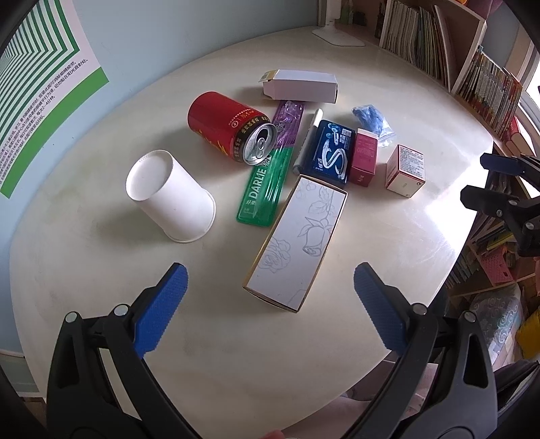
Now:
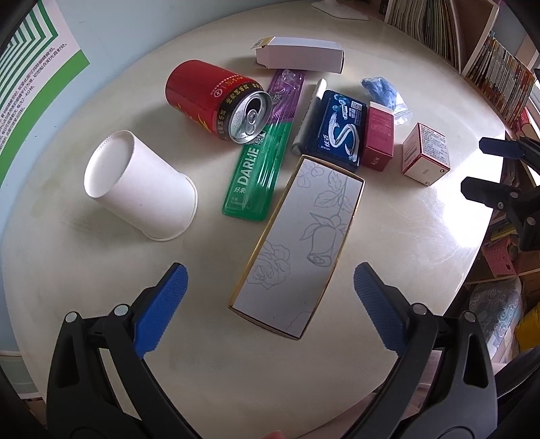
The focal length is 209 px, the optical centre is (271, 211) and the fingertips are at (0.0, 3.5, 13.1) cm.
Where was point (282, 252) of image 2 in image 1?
[284, 245]
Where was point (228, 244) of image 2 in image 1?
[241, 245]
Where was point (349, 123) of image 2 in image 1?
[339, 148]
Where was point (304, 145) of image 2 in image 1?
[302, 166]
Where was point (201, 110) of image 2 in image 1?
[220, 137]
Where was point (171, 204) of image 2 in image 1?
[196, 211]
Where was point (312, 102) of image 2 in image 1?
[310, 130]
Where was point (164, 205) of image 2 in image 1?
[191, 212]
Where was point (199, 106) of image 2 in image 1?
[219, 134]
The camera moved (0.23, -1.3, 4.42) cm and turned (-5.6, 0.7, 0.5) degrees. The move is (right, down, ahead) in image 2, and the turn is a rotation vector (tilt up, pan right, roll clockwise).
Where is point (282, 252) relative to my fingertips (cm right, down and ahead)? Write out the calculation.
Same point in image 1: (284, 245)
Lens distortion: small
With the camera's turn undone = (284, 245) rotated by (5.6, -0.7, -0.5) degrees = (282, 224)
Parallax in y = 224 − 252 = -28 px
Pixels from centre = 224 − 211 = 13 px
Depth = (focal length × move down − pixels from centre × move ahead) / parallax = (209 × (-1.3) − 13 × 4.42) / (-28) = (-271.7 − 57.46) / (-28) = -329.16 / (-28) = 11.8 cm
Right of the camera = (x − centre x) × depth / focal length = (282 − 271) × 11.8 / 209 = 0.6 cm
Down from the camera = (y − centre y) × depth / focal length = (252 − 211) × 11.8 / 209 = 2.3 cm
Offset = (right, down, depth) − fingertips = (0.6, 2.3, 11.8) − (0.0, 3.5, 13.1) = (0.6, -1.2, -1.3) cm
If I closed now, would that point be between the fingertips? maybe
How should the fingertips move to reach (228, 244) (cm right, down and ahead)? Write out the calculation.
Same point in image 1: (241, 245)
Lens distortion: small
With the camera's turn undone = (241, 245) rotated by (5.6, -0.7, -0.5) degrees = (239, 225)
Parallax in y = 225 − 244 = -19 px
Pixels from centre = 225 − 211 = 14 px
Depth = (focal length × move down − pixels from centre × move ahead) / parallax = (209 × (-1.3) − 14 × 4.42) / (-19) = (-271.7 − 61.88) / (-19) = -333.58 / (-19) = 17.6 cm
Right of the camera = (x − centre x) × depth / focal length = (228 − 271) × 17.6 / 209 = -3.6 cm
Down from the camera = (y − centre y) × depth / focal length = (244 − 211) × 17.6 / 209 = 2.8 cm
Offset = (right, down, depth) − fingertips = (-3.6, 2.8, 17.6) − (0.0, 3.5, 13.1) = (-3.6, -0.7, 4.5) cm
If I closed now, would that point be between the fingertips? no
